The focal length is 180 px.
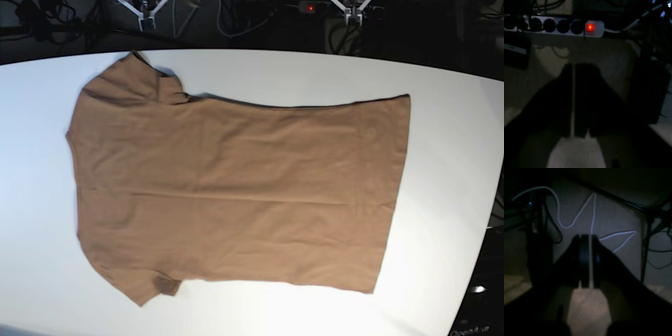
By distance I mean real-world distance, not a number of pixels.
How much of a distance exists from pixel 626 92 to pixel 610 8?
308 mm

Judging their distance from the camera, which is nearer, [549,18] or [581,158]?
[549,18]

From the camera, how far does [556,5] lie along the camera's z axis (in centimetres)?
57.7

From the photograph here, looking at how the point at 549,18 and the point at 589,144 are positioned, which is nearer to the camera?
the point at 549,18

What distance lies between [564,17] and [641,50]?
10.76 inches

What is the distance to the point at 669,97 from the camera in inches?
27.54

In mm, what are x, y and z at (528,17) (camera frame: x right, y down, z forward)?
(-178, -199, 516)

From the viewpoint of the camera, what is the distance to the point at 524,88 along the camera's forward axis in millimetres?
716

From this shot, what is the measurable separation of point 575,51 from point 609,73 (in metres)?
0.149

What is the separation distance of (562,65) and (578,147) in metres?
0.364

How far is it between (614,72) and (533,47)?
314mm

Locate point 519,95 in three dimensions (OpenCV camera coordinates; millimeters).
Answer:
(-291, 47, 729)

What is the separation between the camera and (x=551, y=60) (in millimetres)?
662

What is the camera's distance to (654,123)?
70.3 centimetres

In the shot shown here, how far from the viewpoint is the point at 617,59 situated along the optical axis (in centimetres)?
64.4

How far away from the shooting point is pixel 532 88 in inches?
28.08

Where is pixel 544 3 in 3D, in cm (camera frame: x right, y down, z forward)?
(-14.4, -26.4, 57.4)

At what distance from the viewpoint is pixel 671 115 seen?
72.7cm

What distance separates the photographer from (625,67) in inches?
25.70

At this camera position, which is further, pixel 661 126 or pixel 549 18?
pixel 661 126

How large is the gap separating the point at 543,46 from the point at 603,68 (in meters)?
0.237
